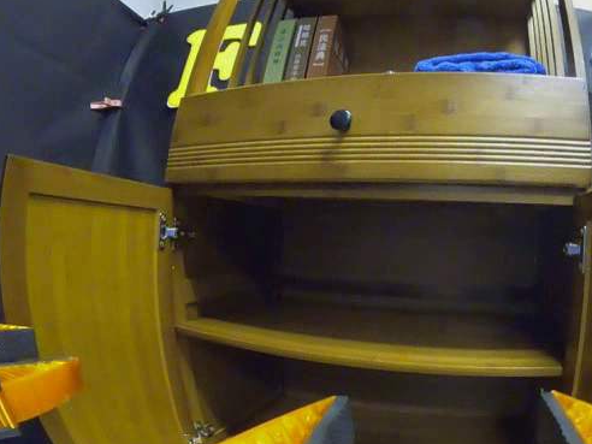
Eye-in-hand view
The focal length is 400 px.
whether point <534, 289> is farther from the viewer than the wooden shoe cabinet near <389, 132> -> yes
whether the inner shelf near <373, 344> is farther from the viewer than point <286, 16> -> no
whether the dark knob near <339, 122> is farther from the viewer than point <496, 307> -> no
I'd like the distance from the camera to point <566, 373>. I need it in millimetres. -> 317 mm
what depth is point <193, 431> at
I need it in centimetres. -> 54 cm
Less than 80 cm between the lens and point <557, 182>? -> yes
